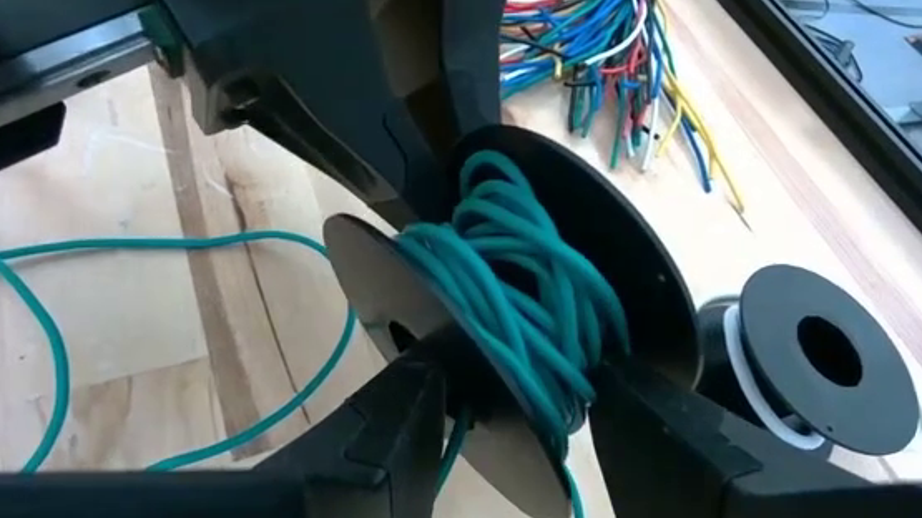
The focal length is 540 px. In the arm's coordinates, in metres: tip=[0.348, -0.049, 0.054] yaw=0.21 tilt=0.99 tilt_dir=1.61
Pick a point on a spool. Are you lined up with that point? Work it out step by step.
Spool: pixel (824, 364)
Spot straight below the gripper: (520, 359)
Error right in the image ≈ 0.125 m
Error up in the image ≈ 0.031 m
Image right, in the arm's axes = (cos(yaw), sin(yaw)) = (cos(0.21), sin(0.21)) = (0.978, 0.208)
Image up, in the arm's axes = (-sin(yaw), cos(yaw)) = (-0.208, 0.978)
Move = error right * image right + error up * image up = 0.125 * (0.978, 0.208) + 0.031 * (-0.208, 0.978) = (0.116, 0.056) m
Goal = tip + move = (0.348, -0.049) + (0.116, 0.056) = (0.464, 0.007) m
Length of the move = sqrt(0.116^2 + 0.056^2) = 0.129 m
Lined up (within 0.02 m)? 0.129 >= 0.02, so no
